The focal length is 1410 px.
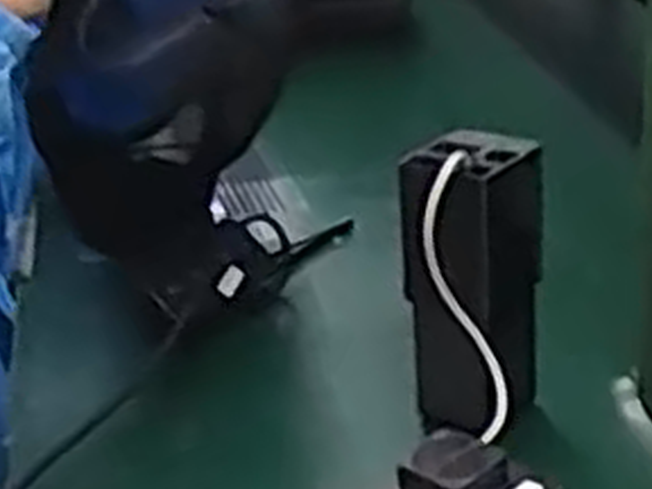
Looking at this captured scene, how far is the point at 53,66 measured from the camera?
2.666 feet

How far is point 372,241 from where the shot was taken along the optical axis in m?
1.002

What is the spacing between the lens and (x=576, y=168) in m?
1.108

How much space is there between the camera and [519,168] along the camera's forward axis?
2.358 ft

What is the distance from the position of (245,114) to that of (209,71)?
42 millimetres

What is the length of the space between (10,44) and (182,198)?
157 millimetres

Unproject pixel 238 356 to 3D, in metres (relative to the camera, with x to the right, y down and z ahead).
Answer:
(-0.054, 0.069, 0.870)

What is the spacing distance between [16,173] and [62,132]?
0.160 metres

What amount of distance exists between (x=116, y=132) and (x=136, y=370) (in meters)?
0.146

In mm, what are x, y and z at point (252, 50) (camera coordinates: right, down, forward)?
(-43, -112, 821)

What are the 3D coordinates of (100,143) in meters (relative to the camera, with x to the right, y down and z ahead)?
(-0.136, -0.061, 0.851)

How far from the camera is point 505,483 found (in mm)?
664

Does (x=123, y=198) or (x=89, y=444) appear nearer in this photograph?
(x=89, y=444)

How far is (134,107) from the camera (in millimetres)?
835

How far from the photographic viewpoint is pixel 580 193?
3.545ft

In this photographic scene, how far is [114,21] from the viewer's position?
0.817 metres

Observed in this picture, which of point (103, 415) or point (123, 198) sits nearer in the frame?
point (103, 415)

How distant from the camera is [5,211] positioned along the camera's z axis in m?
1.013

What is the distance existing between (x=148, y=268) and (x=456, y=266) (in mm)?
238

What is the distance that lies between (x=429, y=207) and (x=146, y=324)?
8.81 inches
